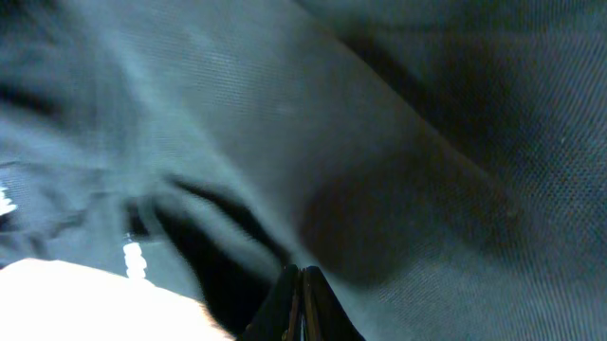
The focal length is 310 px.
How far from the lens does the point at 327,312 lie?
6.3 cm

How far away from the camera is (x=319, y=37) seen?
80mm

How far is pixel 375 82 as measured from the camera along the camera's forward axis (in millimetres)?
79

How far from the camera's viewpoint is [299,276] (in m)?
0.088

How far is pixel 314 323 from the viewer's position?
0.060m

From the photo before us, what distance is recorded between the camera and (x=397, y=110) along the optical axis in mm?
78

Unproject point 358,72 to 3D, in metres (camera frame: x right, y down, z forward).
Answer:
(0.015, -0.025, 0.080)

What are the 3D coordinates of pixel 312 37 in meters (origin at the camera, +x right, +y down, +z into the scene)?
(0.003, -0.035, 0.081)

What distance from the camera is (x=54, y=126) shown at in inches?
5.04

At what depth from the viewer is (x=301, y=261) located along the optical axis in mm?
113

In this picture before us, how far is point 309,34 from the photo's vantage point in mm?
81
